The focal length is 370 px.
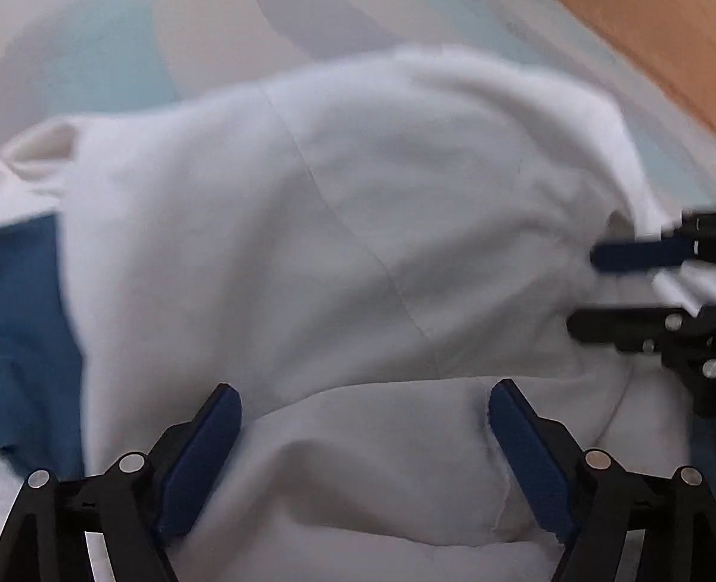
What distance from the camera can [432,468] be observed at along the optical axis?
0.338 feet

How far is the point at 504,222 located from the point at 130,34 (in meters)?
0.481

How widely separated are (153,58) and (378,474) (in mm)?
406

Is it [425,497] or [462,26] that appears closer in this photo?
[425,497]

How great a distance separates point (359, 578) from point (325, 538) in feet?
0.050

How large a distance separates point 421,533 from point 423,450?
28 millimetres

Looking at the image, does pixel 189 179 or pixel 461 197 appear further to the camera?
pixel 461 197

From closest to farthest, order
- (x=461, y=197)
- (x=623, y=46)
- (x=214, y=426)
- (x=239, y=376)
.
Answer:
(x=214, y=426)
(x=239, y=376)
(x=461, y=197)
(x=623, y=46)

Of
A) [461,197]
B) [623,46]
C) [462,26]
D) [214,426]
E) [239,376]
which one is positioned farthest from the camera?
[623,46]

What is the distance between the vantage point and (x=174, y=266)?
117 mm

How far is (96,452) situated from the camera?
85 millimetres

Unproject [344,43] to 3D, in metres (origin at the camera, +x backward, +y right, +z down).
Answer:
(-0.327, -0.016, -0.261)

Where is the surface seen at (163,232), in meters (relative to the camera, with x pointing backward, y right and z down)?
(-0.119, -0.070, -0.021)

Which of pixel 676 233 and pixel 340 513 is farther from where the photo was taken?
pixel 676 233

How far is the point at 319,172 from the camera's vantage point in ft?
0.484

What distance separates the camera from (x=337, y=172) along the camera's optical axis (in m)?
0.149

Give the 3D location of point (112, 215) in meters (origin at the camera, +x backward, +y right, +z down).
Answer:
(-0.117, -0.095, -0.029)

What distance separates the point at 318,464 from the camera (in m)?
0.095

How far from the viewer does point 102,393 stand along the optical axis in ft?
0.304

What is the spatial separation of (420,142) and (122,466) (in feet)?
0.551

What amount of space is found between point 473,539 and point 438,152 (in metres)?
0.160

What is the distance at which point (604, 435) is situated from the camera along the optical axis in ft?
0.435

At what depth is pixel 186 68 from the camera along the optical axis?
270mm
